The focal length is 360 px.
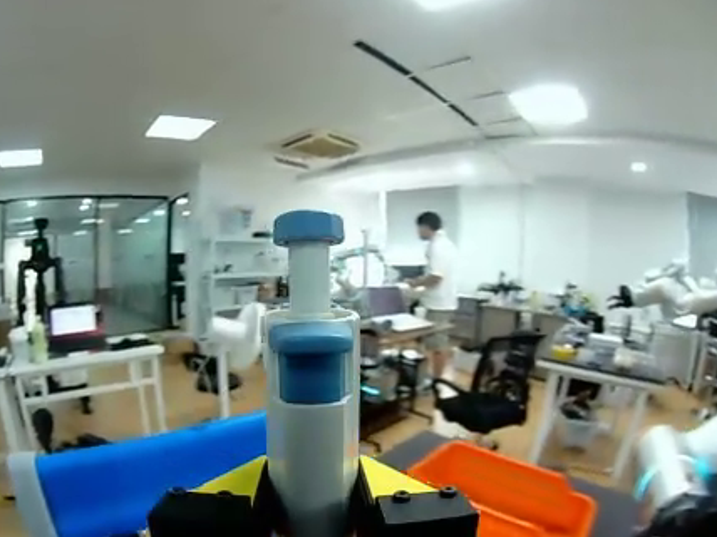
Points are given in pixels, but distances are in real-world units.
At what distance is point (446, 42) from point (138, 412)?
3.546 m

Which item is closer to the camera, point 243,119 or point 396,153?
point 243,119

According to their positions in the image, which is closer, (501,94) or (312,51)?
(312,51)

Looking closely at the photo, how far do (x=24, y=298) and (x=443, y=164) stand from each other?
4.826 m

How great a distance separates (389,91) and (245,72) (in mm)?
1191

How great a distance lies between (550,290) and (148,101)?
5206 millimetres

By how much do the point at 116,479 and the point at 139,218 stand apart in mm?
5950

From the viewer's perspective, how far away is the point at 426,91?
2.735 metres

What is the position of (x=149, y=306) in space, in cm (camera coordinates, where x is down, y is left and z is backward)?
(54.1, 339.8, -509.9)

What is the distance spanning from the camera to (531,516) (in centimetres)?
43.3

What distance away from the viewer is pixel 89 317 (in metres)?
1.493

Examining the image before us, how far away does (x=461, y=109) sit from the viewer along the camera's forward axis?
3037mm

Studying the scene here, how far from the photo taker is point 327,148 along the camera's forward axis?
13.987 feet

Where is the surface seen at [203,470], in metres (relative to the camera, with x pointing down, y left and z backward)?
(0.149, 0.114, -0.215)

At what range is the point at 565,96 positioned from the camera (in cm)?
227.3

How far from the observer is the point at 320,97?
2948mm

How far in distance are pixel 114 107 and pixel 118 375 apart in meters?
2.680

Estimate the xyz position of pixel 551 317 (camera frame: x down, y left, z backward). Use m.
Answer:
(0.452, -2.184, -3.553)

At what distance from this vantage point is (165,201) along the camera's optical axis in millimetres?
5299

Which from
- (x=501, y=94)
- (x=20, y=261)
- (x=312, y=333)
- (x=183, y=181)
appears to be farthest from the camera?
(x=183, y=181)

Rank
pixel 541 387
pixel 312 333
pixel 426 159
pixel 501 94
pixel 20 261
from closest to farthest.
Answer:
pixel 312 333, pixel 20 261, pixel 501 94, pixel 541 387, pixel 426 159

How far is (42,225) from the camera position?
2.048 meters

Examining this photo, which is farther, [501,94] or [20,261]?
[501,94]
